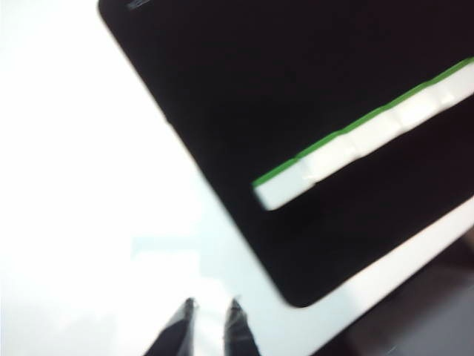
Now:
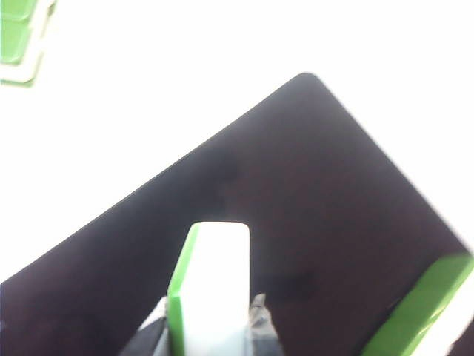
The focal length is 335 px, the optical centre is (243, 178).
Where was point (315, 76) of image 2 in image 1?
out of view
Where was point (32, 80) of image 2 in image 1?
out of view
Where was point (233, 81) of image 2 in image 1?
out of view
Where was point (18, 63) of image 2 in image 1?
out of view
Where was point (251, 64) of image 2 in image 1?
out of view
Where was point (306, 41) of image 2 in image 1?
out of view
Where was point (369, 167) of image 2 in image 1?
out of view
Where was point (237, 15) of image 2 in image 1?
out of view
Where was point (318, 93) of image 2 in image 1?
out of view
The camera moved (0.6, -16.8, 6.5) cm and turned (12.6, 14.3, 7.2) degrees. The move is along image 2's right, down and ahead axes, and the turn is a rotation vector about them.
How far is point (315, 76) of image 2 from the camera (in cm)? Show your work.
In image 1: out of view, so can't triangulate
Depth by eye ≈ 31.9 cm
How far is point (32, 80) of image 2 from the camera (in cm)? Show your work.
In image 1: out of view, so can't triangulate
Depth by eye ≈ 25.3 cm
